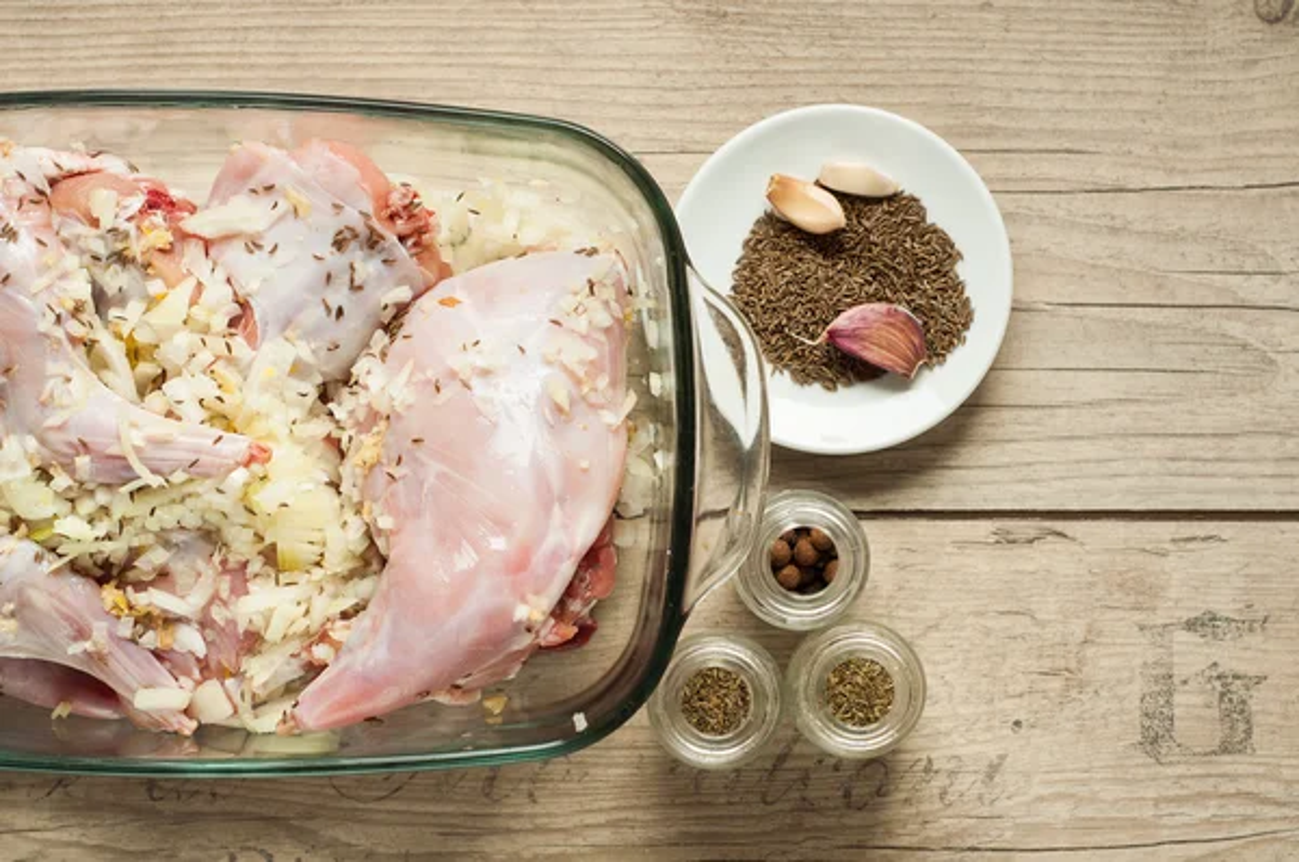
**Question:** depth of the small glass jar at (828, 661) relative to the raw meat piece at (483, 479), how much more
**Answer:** Approximately 0.113 metres

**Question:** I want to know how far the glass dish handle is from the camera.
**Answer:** Approximately 0.616 metres

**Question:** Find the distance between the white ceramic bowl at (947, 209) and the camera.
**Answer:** Approximately 0.704 metres

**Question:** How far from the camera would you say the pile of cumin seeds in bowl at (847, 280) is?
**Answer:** Approximately 0.703 metres

